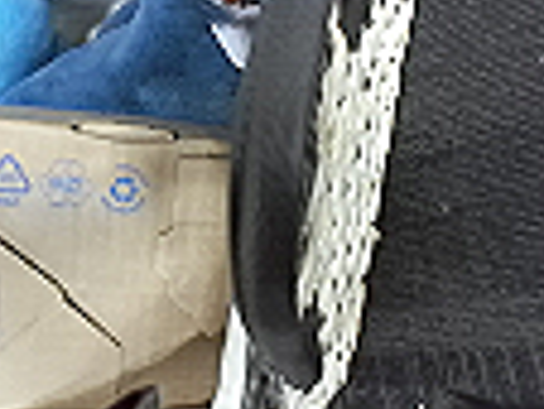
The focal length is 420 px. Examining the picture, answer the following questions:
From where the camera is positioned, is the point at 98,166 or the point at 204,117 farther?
the point at 204,117

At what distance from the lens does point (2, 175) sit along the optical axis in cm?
14.6

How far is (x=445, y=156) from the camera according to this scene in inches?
10.63

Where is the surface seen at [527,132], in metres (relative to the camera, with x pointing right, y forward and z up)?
(0.144, 0.255, 0.041)

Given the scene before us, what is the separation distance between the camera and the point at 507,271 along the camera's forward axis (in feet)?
0.844

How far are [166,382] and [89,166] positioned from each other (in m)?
0.111

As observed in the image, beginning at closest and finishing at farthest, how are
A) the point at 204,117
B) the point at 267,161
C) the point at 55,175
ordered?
the point at 267,161
the point at 55,175
the point at 204,117

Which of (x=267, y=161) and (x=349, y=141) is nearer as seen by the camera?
(x=267, y=161)

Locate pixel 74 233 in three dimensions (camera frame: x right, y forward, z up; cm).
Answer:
(-7.9, 16.1, -1.2)

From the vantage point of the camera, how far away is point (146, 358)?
19.0cm

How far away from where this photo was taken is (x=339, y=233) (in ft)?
0.620

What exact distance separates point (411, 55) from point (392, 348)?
0.621 feet

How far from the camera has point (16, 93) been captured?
0.251m

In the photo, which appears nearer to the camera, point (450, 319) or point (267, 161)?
point (267, 161)

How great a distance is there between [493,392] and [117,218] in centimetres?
23.8

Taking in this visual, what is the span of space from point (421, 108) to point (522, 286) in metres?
0.120

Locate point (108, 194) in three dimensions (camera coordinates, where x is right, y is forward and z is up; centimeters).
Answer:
(-6.5, 16.0, 0.4)

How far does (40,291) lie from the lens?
164mm

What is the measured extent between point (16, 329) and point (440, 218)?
0.783 feet

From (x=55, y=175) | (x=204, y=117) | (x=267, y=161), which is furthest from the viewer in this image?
(x=204, y=117)

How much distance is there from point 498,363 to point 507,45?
185 mm

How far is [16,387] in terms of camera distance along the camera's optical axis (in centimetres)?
17.5

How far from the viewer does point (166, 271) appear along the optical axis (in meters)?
0.177
